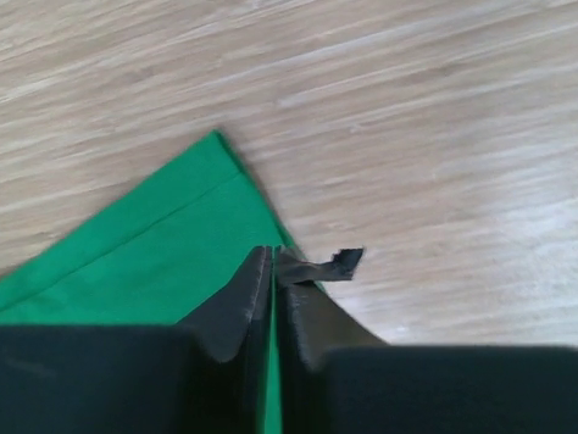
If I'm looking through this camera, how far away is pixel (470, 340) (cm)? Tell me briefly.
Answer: Approximately 23.7 cm.
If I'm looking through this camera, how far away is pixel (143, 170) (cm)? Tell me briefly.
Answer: Approximately 25.9 cm.
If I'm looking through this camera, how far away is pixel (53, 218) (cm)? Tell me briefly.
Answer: Approximately 27.6 cm.
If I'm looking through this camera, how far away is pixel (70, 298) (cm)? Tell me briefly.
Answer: Approximately 28.4 cm.
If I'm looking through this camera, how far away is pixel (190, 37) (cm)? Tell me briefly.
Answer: Approximately 24.0 cm.
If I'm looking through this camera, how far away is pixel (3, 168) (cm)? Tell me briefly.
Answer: Approximately 27.8 cm.
